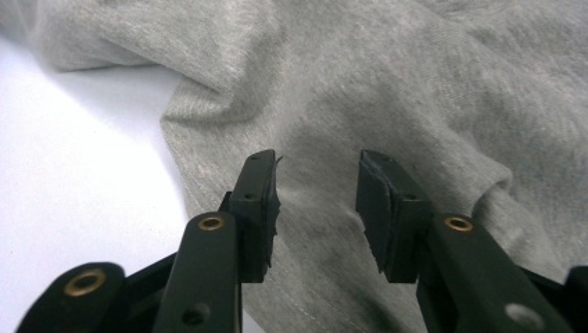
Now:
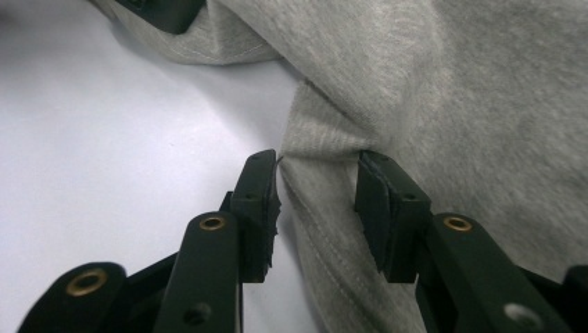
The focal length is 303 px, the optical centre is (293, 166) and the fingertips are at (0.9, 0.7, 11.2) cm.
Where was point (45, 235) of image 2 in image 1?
out of view
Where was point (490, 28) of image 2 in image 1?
[315, 10]
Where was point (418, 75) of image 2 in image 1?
[260, 52]
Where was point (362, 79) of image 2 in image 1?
[210, 63]
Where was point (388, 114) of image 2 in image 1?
[235, 85]
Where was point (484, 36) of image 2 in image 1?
[311, 13]
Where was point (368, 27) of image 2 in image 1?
[220, 23]
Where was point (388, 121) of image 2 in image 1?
[236, 91]
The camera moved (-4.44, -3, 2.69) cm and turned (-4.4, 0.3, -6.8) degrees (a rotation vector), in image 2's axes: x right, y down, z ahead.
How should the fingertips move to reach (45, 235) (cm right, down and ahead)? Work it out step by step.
Match in image 1: out of view, so can't triangulate
Estimated depth ≈ 11.7 cm
Right of the camera = (x − centre x) × depth ÷ focal length = (45 − 293) × 11.7 ÷ 303 = -9.6 cm
Down from the camera = (y − centre y) × depth ÷ focal length = (235 − 166) × 11.7 ÷ 303 = 2.7 cm
Offset = (right, down, depth) − fingertips = (-9.6, 2.7, 11.7) − (0.9, 0.7, 11.2) = (-10.5, 2.0, 0.5) cm
Between the fingers? no
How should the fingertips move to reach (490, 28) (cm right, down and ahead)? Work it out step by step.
Match in image 1: (315, 10)
Lens distortion: small
Corrected for the turn = (315, 10) rotated by (4.4, -0.3, 6.8) degrees = (335, -17)
Shift in x = 335 − 490 = -155 px
Pixels from centre = 335 − 293 = 42 px
Depth = (focal length × move right − pixels from centre × move ahead) ÷ shift = (303 × (-4.44) − 42 × 2.69) ÷ (-155) = (-1345.32 − 112.98) ÷ (-155) = -1458.3 ÷ (-155) = 9.4 cm
Right of the camera = (x − centre x) × depth ÷ focal length = (490 − 293) × 9.4 ÷ 303 = 6.1 cm
Down from the camera = (y − centre y) × depth ÷ focal length = (28 − 166) × 9.4 ÷ 303 = -4.3 cm
Offset = (right, down, depth) − fingertips = (6.1, -4.3, 9.4) − (0.9, 0.7, 11.2) = (5.2, -5.0, -1.8) cm
Between the fingers? no
